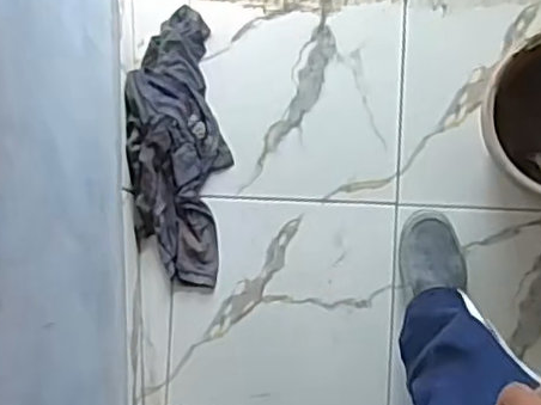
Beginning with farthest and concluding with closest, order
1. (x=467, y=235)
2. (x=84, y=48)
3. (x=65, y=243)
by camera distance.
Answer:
(x=467, y=235) → (x=84, y=48) → (x=65, y=243)

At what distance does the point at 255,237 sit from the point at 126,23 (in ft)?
1.522

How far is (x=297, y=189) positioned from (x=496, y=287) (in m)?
0.391

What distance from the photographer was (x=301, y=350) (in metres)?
1.336

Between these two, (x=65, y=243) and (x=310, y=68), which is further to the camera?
(x=310, y=68)

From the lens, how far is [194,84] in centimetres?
137.4

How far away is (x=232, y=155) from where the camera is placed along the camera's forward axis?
4.469ft

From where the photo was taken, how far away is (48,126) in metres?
0.937

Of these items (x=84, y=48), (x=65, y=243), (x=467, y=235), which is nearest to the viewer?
(x=65, y=243)

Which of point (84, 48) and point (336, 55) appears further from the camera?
point (336, 55)

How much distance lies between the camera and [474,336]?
2.808ft

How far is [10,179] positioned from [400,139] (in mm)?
758

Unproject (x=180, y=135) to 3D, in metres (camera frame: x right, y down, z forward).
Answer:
(-0.165, -0.121, 1.335)

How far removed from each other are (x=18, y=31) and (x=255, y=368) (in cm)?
75.0

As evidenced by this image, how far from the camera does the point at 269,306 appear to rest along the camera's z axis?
1.339 m

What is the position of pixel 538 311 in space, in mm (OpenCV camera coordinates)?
(462, 190, 1302)

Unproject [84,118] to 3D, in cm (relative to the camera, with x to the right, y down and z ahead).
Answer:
(-27.7, -12.4, 108.2)

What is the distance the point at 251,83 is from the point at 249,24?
11.1 centimetres

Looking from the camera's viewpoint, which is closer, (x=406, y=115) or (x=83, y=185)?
(x=83, y=185)

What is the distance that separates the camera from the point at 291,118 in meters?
1.366

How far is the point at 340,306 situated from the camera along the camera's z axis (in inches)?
52.44

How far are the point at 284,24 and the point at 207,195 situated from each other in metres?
0.347

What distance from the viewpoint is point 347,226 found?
1.343 metres
